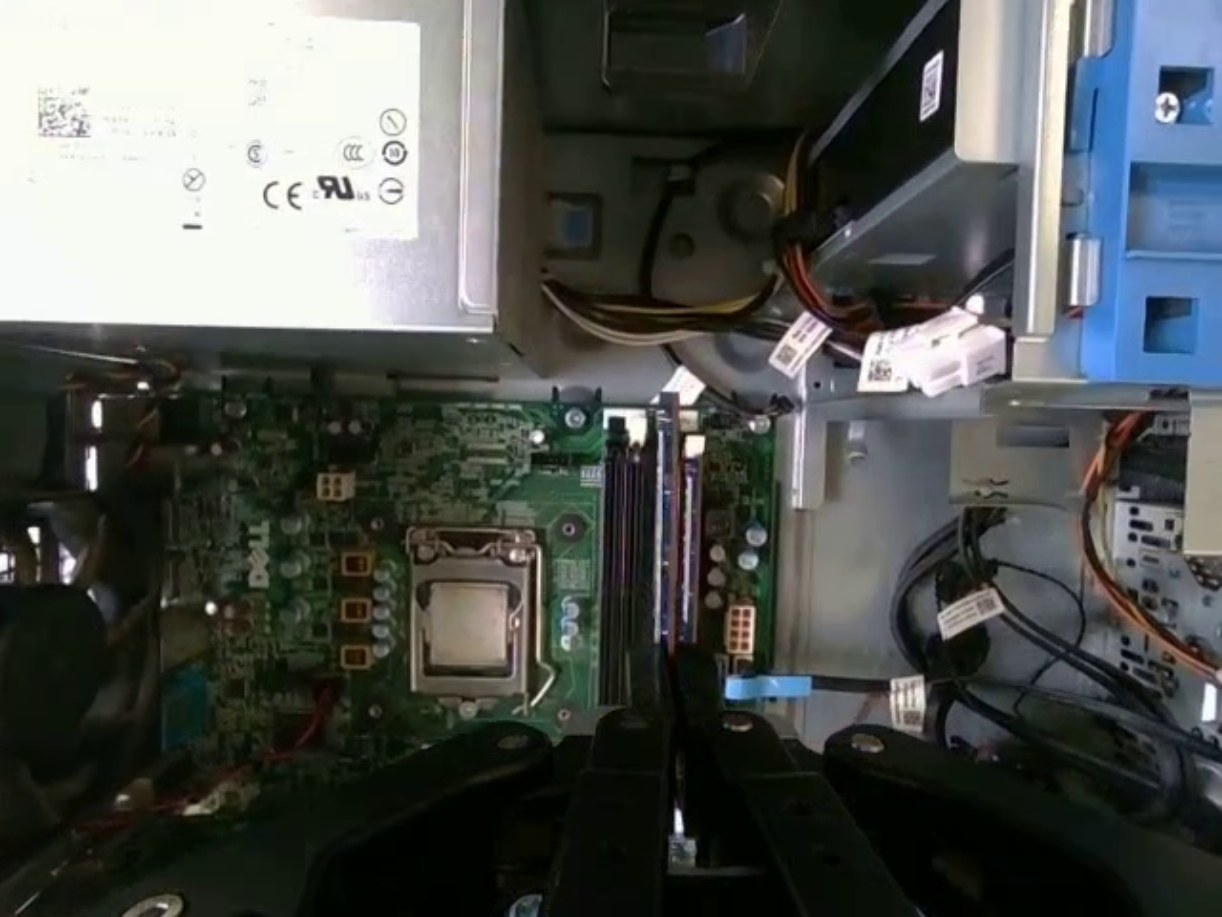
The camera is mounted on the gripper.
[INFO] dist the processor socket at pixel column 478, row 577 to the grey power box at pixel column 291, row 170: 17.7 cm
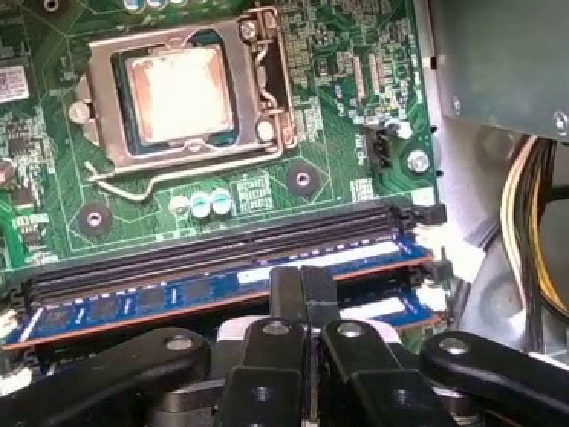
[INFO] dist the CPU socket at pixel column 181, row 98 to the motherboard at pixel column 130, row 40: 2.6 cm
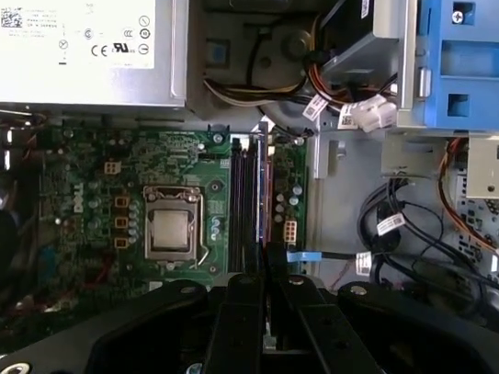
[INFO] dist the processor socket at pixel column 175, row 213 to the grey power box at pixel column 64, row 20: 18.9 cm
